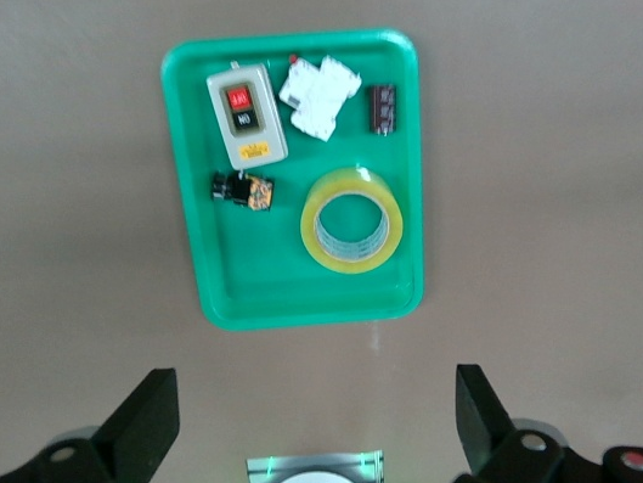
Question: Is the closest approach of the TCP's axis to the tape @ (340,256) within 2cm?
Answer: No

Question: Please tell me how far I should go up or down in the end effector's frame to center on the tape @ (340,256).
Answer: Down: 3.7cm

